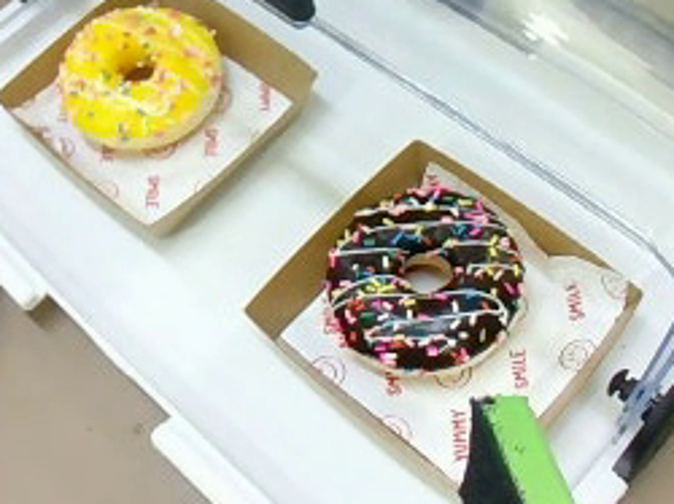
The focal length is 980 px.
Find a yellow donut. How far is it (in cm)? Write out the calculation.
Position in the image: (144, 68)
Edges: (62, 98), (219, 58)
Size in pixels = √((219 − 62)² + (98 − 58)²) = 162 px
True size ≈ 9.3 cm
Depth = focal length × true size / size in pixels = 980 × 9.3 / 162 = 56.3 cm
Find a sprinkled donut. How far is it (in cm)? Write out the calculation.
Position in the image: (438, 230)
Edges: (327, 278), (521, 278)
Size in pixels = 521 − 327 = 194 px
True size ≈ 9.1 cm
Depth = focal length × true size / size in pixels = 980 × 9.1 / 194 = 46.0 cm
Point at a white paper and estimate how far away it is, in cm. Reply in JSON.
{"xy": [575, 297], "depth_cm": 44.3}
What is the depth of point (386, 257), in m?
0.455
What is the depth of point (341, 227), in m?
0.475
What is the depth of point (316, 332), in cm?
46.4
